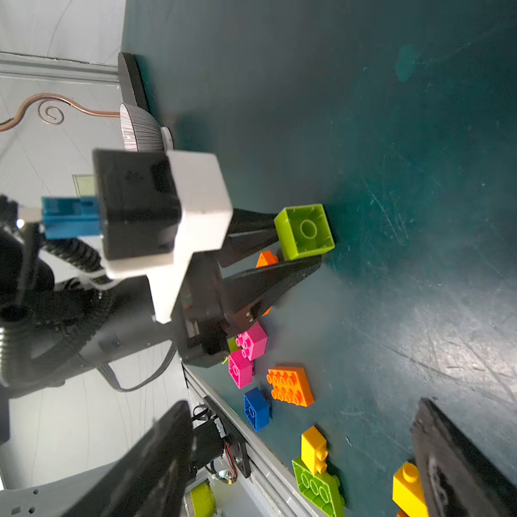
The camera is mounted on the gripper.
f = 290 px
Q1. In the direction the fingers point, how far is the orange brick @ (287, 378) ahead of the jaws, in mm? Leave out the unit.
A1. 143

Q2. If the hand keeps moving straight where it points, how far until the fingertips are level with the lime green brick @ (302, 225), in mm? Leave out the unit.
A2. 123

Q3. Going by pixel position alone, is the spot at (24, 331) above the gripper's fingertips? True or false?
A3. True.

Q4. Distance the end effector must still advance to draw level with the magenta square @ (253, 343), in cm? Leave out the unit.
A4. 18.6

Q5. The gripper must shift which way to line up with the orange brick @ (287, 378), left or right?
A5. left

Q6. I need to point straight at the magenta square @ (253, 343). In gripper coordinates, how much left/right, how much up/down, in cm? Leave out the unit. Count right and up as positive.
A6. -5.2, -14.3

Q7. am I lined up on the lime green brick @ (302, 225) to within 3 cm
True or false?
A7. True.

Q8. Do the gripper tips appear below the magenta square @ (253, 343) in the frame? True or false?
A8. True.

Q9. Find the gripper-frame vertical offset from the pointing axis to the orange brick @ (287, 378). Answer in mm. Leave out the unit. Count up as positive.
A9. -145

